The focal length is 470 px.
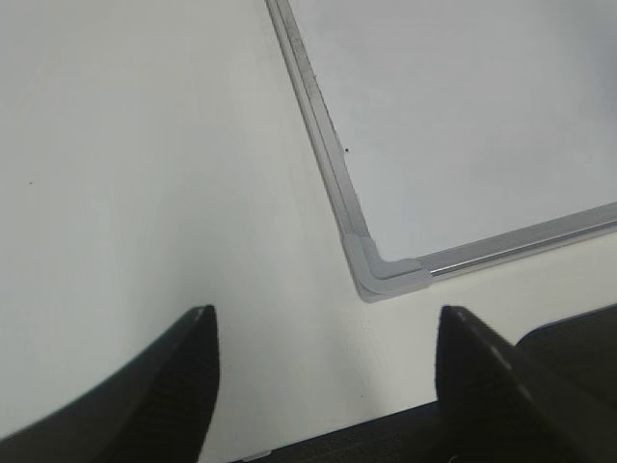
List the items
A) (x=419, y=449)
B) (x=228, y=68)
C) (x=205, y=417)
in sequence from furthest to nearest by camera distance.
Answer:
(x=228, y=68)
(x=419, y=449)
(x=205, y=417)

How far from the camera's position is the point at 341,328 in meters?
0.312

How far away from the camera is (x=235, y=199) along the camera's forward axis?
13.70 inches

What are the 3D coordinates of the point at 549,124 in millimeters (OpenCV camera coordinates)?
(175, -69, 352)

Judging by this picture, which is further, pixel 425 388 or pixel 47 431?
pixel 425 388

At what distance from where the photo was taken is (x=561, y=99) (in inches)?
14.17

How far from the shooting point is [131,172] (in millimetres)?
359

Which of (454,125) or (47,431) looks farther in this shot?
(454,125)

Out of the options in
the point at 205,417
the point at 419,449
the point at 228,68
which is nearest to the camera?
the point at 205,417

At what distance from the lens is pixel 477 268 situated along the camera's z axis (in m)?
0.325

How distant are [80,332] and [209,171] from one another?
0.140m

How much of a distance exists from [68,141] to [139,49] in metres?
0.100

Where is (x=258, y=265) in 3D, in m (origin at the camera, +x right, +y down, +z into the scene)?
(-0.036, 0.033, 0.328)

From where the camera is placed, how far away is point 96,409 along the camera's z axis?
0.244ft

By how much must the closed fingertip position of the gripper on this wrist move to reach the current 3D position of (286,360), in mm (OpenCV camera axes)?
(-18, 58, 183)

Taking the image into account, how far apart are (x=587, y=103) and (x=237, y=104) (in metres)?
0.268

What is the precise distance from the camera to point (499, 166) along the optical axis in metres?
0.340

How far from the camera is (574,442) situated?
6.5 cm

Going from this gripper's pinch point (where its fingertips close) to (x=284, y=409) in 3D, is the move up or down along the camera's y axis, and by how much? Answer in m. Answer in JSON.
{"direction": "down", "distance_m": 0.086}

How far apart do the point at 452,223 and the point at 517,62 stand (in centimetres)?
14.8

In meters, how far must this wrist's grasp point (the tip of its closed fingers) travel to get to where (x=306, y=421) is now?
0.196

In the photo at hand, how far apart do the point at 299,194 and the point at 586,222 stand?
201 mm

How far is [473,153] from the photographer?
1.130 feet

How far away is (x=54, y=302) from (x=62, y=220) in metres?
0.061

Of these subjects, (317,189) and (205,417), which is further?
(317,189)

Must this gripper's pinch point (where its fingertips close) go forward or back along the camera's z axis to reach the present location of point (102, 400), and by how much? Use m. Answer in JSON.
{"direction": "back", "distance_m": 0.043}

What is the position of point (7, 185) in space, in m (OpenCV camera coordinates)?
(-0.228, -0.025, 0.359)
